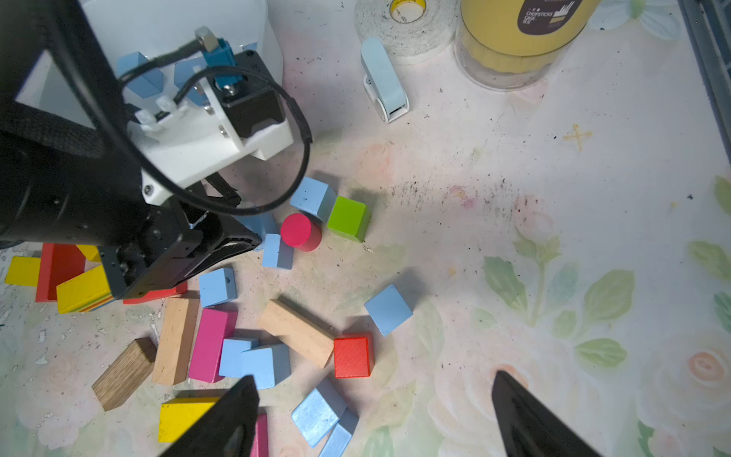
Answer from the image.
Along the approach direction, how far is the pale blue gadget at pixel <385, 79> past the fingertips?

22.4 centimeters

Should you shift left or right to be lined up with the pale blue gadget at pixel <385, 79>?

Right

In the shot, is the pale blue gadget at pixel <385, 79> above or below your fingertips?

Above

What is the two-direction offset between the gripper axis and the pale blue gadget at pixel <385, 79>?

1.4 centimeters to the right, then 10.4 centimeters up

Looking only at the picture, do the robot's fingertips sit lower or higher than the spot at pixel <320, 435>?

Higher

